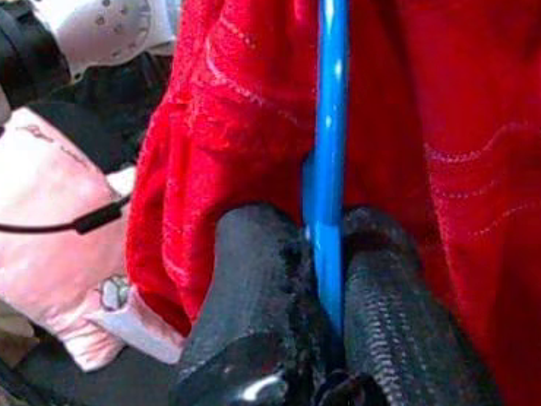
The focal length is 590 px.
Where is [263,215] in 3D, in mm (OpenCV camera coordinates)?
(-1, 2, 91)

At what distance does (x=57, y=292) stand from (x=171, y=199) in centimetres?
80.3

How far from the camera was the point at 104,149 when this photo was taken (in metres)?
0.988

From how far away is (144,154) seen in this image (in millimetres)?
128

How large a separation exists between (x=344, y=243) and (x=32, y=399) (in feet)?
3.068

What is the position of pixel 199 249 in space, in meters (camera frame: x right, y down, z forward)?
(-0.013, 0.008, 0.110)

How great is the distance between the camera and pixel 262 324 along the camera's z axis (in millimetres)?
65

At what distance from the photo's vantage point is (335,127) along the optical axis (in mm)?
81

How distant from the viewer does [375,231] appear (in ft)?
0.269

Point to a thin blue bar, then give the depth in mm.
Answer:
[331, 117], 81 mm

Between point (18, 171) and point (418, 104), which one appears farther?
point (18, 171)

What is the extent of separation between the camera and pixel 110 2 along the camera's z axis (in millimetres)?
347

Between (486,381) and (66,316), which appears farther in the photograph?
(66,316)

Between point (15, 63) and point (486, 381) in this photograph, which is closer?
point (486, 381)

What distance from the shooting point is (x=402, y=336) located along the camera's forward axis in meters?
0.065

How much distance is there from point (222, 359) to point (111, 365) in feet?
2.903

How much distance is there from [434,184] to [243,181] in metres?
0.035

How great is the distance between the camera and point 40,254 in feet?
2.754
